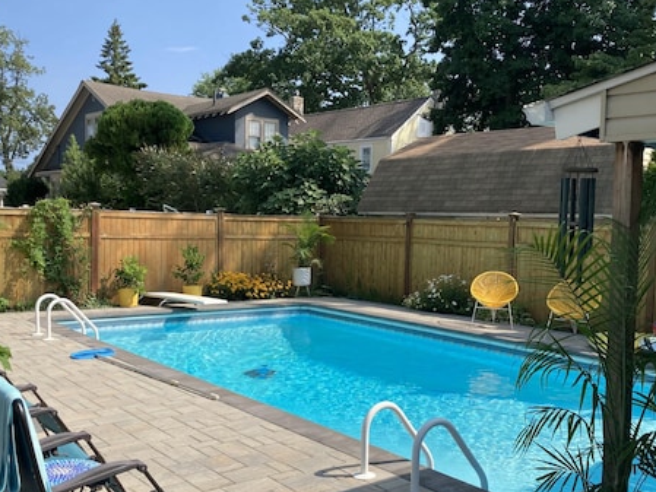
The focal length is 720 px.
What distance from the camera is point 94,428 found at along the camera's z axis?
19.3ft

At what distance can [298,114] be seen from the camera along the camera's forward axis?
28.5 m

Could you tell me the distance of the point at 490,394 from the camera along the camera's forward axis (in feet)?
29.1

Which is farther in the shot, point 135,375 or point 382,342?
point 382,342

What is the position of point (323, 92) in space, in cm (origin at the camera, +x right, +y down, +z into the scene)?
(-21, -799, 3810)

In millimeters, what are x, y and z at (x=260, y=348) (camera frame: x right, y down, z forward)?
(-1093, 1670, 11711)

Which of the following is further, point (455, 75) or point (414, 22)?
point (414, 22)

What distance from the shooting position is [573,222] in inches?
355

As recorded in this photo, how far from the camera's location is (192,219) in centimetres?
1543

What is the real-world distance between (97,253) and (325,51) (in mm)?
25262

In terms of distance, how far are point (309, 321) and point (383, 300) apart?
6.88 ft

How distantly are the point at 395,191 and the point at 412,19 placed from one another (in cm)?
2160

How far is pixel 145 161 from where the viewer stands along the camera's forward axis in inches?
857

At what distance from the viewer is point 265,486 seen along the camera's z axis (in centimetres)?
457

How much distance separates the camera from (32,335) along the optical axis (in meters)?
10.6

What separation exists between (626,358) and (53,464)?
2963mm

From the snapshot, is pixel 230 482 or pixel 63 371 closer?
pixel 230 482

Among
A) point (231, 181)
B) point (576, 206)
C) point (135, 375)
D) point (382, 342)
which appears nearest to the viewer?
point (135, 375)

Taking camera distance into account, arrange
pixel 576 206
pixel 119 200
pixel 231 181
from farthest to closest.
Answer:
1. pixel 119 200
2. pixel 231 181
3. pixel 576 206

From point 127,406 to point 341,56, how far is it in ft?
106

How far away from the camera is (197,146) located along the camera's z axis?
25646mm

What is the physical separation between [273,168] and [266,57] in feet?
71.8

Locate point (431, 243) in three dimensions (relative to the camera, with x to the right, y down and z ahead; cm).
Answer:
(210, -6, 1451)
